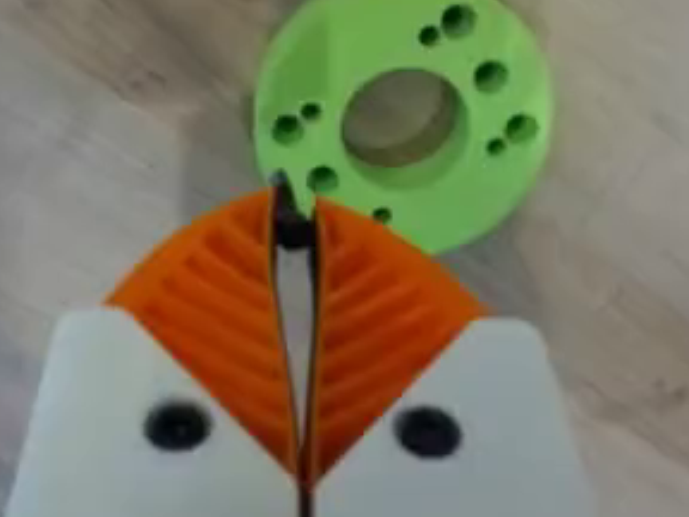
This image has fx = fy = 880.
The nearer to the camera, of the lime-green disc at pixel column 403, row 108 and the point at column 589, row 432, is the lime-green disc at pixel column 403, row 108.
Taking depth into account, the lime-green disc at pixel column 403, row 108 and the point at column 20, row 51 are 11.9 centimeters apart.
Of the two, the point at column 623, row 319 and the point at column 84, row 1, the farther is the point at column 623, row 319.
